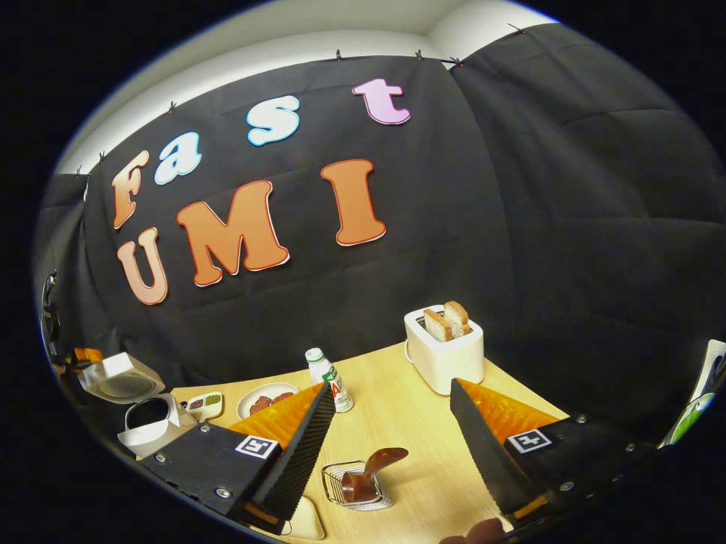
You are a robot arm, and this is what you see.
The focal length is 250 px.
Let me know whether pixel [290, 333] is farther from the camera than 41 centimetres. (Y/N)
Y.
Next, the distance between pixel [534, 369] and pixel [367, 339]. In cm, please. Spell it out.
Seventy-one centimetres.
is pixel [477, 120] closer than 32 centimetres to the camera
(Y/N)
N.
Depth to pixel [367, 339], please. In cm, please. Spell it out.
Eighty-four centimetres.
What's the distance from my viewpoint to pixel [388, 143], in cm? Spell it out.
Seventy-one centimetres.
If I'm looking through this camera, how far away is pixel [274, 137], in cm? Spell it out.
Sixty-five centimetres.
